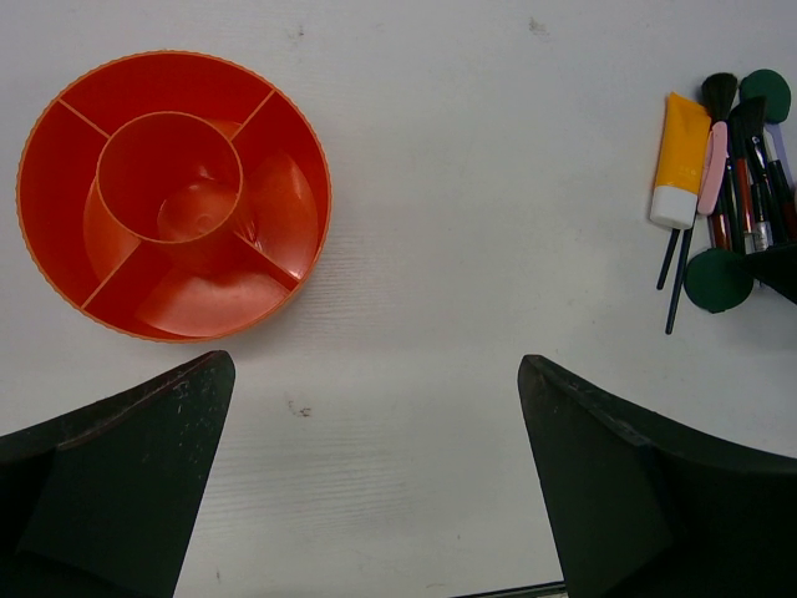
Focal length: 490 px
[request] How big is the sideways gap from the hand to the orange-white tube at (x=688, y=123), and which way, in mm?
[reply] right by 250 millimeters
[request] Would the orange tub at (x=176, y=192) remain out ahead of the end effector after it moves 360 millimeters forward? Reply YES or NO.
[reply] NO
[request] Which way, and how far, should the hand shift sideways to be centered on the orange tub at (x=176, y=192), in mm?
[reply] left by 127 millimeters
